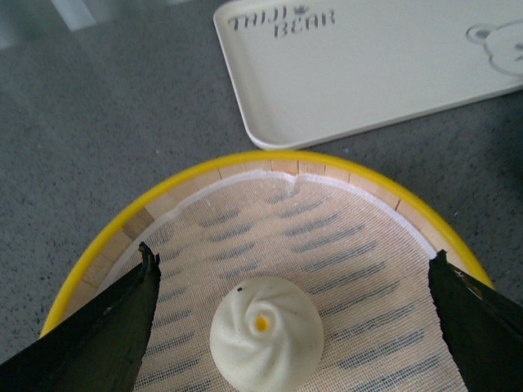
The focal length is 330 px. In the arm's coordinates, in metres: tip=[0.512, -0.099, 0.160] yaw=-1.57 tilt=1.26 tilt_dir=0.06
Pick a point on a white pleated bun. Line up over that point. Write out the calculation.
White pleated bun: at (263, 331)
Going straight down, the gripper lands at: (302, 339)
Gap right in the picture ~ -0.017 m
Gap up in the picture ~ 0.002 m
Picture right, in the arm's axes = (cos(yaw), sin(yaw)) = (cos(-1.57), sin(-1.57)) = (0.001, -1.000)
Picture up, in the arm's axes = (-sin(yaw), cos(yaw)) = (1.000, 0.001)
Move = gap right * picture right + gap up * picture up = -0.017 * (0.001, -1.000) + 0.002 * (1.000, 0.001) = (0.002, 0.017) m
Goal = tip + move = (0.512, -0.099) + (0.002, 0.017) = (0.514, -0.082) m
Length of the move = sqrt(0.002**2 + 0.017**2) = 0.017 m
Lined up already (within 0.02 m)? 0.017 < 0.02, so yes
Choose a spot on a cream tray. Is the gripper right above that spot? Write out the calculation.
Cream tray: at (384, 73)
Going straight down, the gripper lands at: (302, 339)
Gap right in the picture ~ 0.104 m
Gap up in the picture ~ 0.269 m
Picture right, in the arm's axes = (cos(yaw), sin(yaw)) = (cos(-1.57), sin(-1.57)) = (0.001, -1.000)
Picture up, in the arm's axes = (-sin(yaw), cos(yaw)) = (1.000, 0.001)
Move = gap right * picture right + gap up * picture up = 0.104 * (0.001, -1.000) + 0.269 * (1.000, 0.001) = (0.269, -0.104) m
Goal = tip + move = (0.512, -0.099) + (0.269, -0.104) = (0.781, -0.203) m
Length of the move = sqrt(0.269**2 + (-0.104)**2) = 0.288 m
Lined up (within 0.02 m)? 0.288 >= 0.02, so no
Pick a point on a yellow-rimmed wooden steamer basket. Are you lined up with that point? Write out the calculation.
Yellow-rimmed wooden steamer basket: at (123, 237)
Going straight down, the gripper lands at: (302, 339)
Gap right in the picture ~ -0.102 m
Gap up in the picture ~ 0.062 m
Picture right, in the arm's axes = (cos(yaw), sin(yaw)) = (cos(-1.57), sin(-1.57)) = (0.001, -1.000)
Picture up, in the arm's axes = (-sin(yaw), cos(yaw)) = (1.000, 0.001)
Move = gap right * picture right + gap up * picture up = -0.102 * (0.001, -1.000) + 0.062 * (1.000, 0.001) = (0.062, 0.102) m
Goal = tip + move = (0.512, -0.099) + (0.062, 0.102) = (0.574, 0.003) m
Length of the move = sqrt(0.062**2 + 0.102**2) = 0.119 m
Lined up (within 0.02 m)? 0.119 >= 0.02, so no
